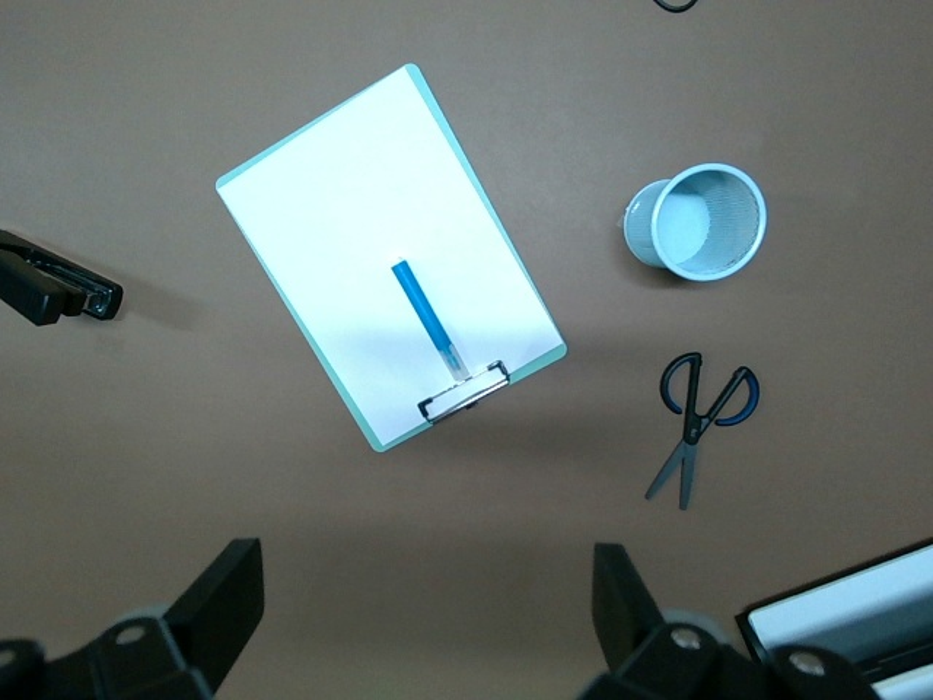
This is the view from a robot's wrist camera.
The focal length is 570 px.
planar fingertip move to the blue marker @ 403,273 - left 1.9 inches, up 3.6 inches
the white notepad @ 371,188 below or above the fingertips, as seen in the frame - above
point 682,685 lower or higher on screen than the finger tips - lower
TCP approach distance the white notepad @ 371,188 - 15.5 inches
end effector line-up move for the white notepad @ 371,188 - left 3.1 inches, up 6.7 inches
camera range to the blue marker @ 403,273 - 21.1 inches
